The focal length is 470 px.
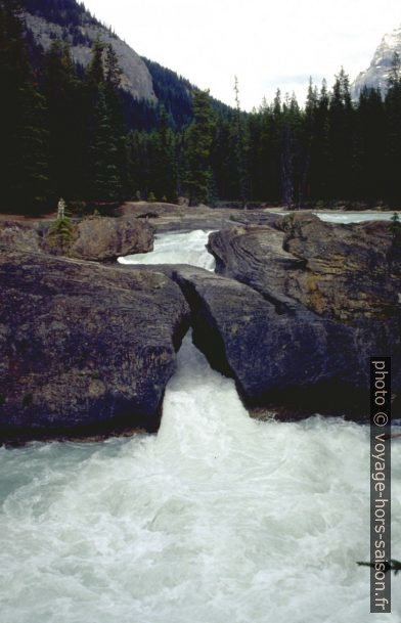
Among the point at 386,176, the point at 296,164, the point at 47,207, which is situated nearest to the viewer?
the point at 47,207

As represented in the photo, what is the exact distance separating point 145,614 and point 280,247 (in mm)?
9880

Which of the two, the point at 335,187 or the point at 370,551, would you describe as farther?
the point at 335,187

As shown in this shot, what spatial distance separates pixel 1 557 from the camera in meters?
6.77

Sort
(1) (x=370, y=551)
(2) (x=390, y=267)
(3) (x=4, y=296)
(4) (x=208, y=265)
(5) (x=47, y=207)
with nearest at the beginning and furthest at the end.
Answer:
(1) (x=370, y=551) < (3) (x=4, y=296) < (2) (x=390, y=267) < (4) (x=208, y=265) < (5) (x=47, y=207)

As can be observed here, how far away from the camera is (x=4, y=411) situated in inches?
395

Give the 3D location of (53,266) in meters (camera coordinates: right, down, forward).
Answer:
(-3.46, -1.06, 11.16)

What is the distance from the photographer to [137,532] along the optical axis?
7441 millimetres

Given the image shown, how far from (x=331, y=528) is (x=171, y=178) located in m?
59.1

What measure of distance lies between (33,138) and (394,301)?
2610 cm

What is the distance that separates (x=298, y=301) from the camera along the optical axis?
39.7 ft

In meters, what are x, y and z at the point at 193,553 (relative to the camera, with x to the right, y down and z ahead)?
(-0.10, 3.53, 6.91)

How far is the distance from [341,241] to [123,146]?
39131 millimetres

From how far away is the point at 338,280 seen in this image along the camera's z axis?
12.2 metres

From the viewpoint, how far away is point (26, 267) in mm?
10938

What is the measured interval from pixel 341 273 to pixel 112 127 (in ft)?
116

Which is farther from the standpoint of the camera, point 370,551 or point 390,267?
point 390,267

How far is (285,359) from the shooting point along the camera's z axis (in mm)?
11383

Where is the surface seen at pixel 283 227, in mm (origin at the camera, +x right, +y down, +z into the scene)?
(2611, -2627, 14852)

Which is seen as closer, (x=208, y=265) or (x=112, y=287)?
(x=112, y=287)

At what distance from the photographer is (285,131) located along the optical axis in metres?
69.1

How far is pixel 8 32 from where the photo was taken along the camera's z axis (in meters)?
37.0

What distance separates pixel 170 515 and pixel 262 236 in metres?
8.59
